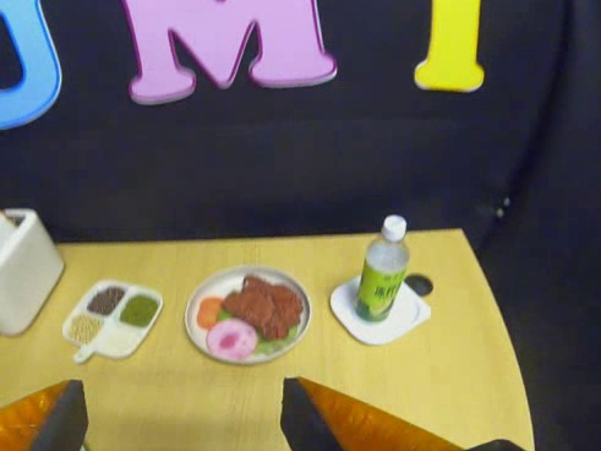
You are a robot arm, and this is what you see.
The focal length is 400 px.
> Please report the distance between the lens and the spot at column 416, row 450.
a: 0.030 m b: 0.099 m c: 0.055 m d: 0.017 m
b
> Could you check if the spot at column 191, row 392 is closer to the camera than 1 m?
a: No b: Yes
b
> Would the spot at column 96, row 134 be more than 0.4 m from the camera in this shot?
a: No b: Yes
b
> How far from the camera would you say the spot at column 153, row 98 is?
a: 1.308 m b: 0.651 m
b
